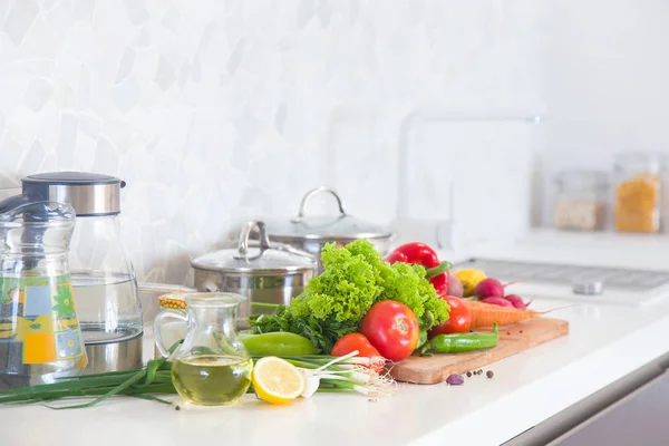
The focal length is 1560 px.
Question: How long is the glass bottle at (97, 268) at its longest point, in metres?
Answer: 0.25

Question: Tell me the width of the glass pitcher at (209, 350) in the real world. [metres]
Answer: 0.09

Question: Give your best guess for how wide the glass storage jar at (638, 192) is. [metres]
Answer: 0.11

Question: Depth of the stainless steel pot at (327, 229) from the viewer, in metres?
Answer: 2.37

Question: Compute the real length of the glass storage jar at (638, 192). [metres]
Answer: 0.19

